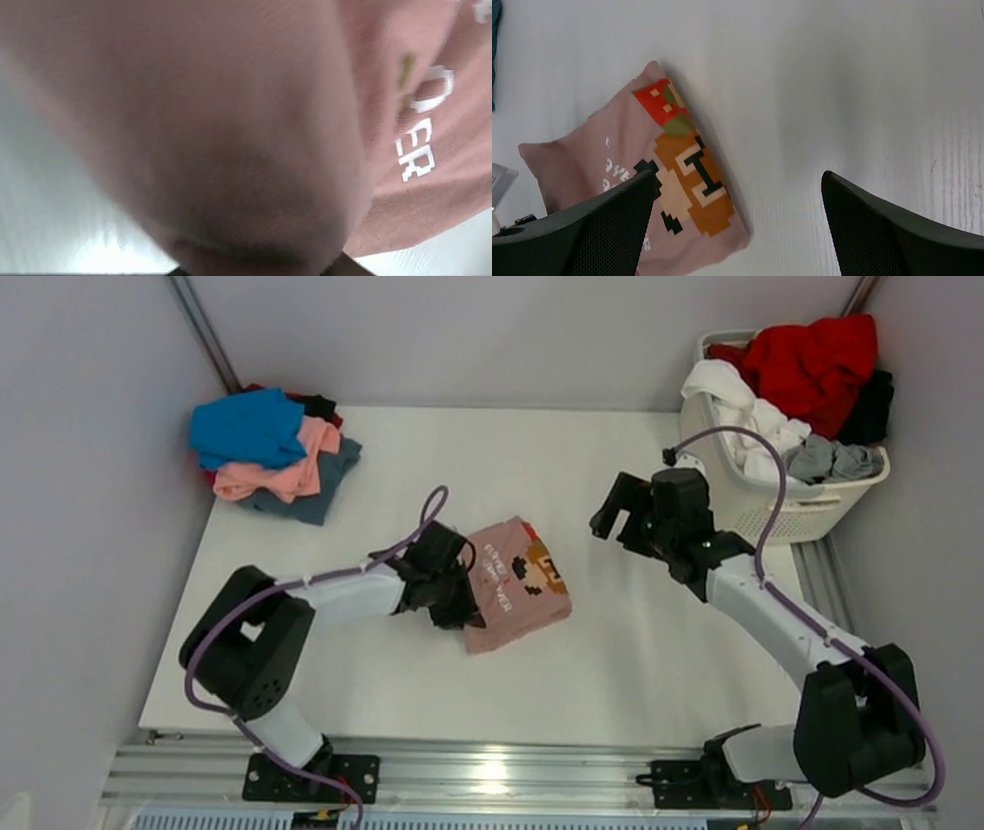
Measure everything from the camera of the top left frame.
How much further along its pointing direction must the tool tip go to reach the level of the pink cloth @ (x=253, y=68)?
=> 1.3 centimetres forward.
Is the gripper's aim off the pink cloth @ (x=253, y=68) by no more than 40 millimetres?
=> No.
